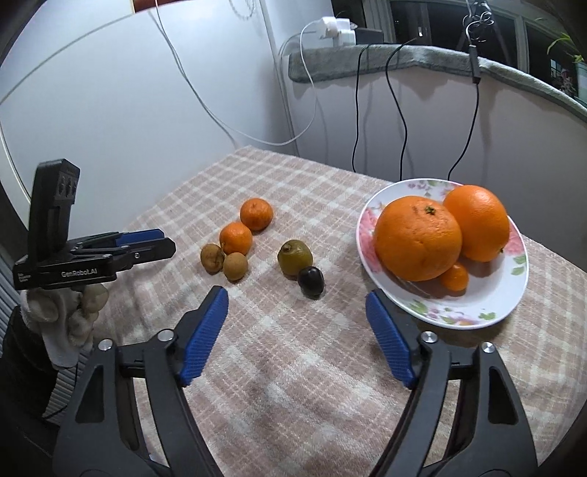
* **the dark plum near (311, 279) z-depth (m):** 0.183
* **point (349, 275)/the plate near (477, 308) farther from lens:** point (349, 275)
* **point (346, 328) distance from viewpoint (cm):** 16.4
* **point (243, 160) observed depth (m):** 0.427
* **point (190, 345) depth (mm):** 66
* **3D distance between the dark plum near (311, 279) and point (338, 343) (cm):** 5.7
